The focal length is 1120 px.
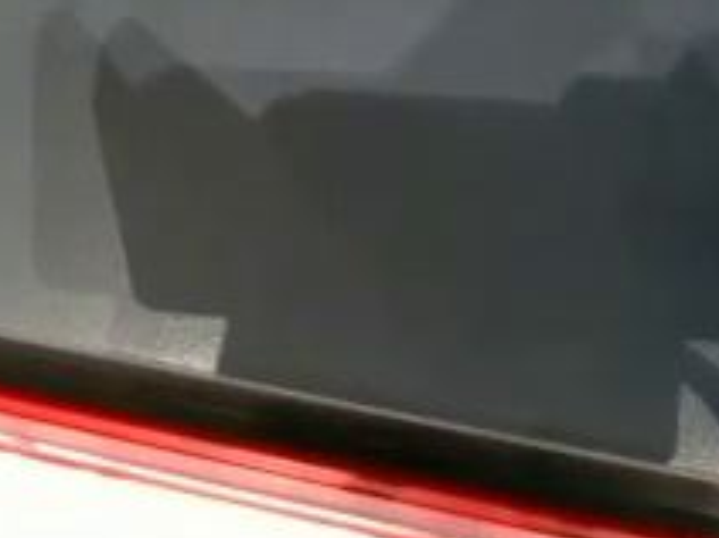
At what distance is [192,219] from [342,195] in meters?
0.024

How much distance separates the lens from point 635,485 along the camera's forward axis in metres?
0.171

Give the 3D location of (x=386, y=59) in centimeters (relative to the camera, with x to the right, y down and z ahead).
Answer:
(0.4, -3.2, 16.9)

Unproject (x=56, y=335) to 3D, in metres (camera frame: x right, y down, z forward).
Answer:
(-0.049, 0.011, 0.176)

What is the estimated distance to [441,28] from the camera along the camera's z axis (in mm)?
168

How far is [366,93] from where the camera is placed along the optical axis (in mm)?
170

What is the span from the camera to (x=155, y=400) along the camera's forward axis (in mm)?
180

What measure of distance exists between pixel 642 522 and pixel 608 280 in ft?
0.119

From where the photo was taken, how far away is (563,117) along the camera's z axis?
0.550ft

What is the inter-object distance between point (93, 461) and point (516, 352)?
69mm

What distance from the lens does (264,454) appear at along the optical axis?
0.577 feet

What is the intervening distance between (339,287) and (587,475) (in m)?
0.046

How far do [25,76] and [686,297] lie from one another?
0.106 m

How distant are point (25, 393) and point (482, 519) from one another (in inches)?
2.98

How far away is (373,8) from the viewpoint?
0.555 ft

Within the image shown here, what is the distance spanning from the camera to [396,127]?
17.0cm

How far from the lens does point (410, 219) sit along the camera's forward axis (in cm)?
17.1

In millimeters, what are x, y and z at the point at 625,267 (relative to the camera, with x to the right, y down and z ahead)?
(38, 0, 168)
